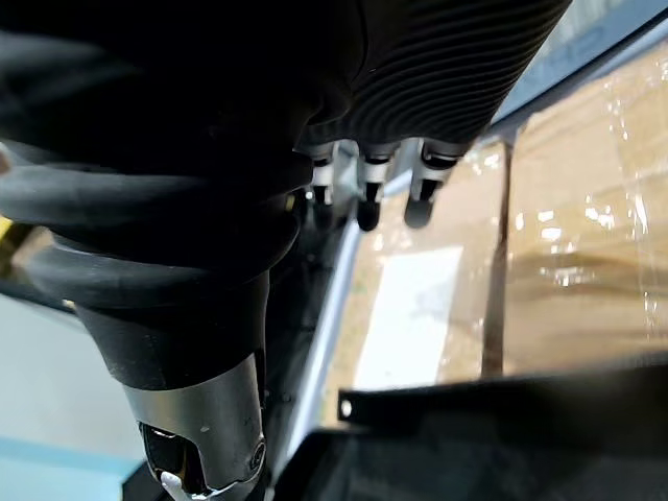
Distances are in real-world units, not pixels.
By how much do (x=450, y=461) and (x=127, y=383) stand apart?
14.9cm

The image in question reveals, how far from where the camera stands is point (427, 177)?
15.0 centimetres

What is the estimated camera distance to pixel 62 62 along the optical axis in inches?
1.49

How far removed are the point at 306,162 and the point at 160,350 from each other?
0.050 meters

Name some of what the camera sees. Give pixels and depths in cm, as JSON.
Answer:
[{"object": "black housing", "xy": [470, 444], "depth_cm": 14.9}]

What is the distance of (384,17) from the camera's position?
0.058m

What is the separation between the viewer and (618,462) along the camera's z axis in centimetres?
16.1

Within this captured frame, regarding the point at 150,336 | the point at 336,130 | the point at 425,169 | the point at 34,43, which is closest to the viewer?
the point at 34,43

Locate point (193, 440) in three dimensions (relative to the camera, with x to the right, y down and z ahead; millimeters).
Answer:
(-33, 44, 78)

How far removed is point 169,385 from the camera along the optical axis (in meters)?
0.070

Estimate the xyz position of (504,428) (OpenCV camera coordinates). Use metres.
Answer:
(0.082, 0.076, 0.144)

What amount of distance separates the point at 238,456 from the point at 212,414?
0.020 metres

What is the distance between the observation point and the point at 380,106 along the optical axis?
87mm

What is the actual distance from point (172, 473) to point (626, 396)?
0.222m

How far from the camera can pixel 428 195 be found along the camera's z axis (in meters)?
0.165

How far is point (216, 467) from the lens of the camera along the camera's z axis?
0.284ft

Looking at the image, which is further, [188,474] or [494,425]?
[494,425]

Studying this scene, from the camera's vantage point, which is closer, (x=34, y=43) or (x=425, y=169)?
(x=34, y=43)
